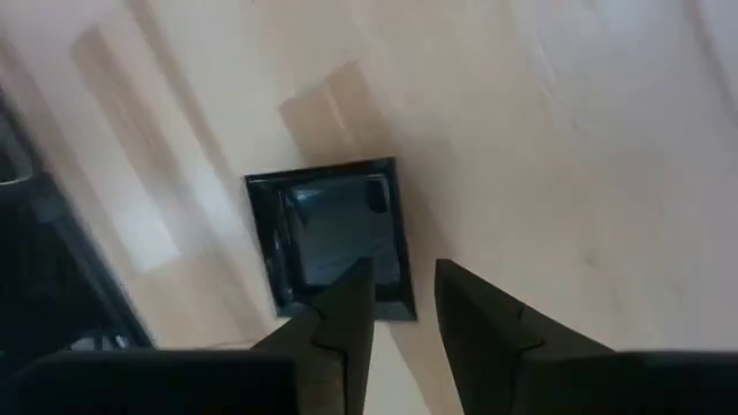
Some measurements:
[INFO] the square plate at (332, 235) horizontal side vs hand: Left
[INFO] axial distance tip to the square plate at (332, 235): 4 cm
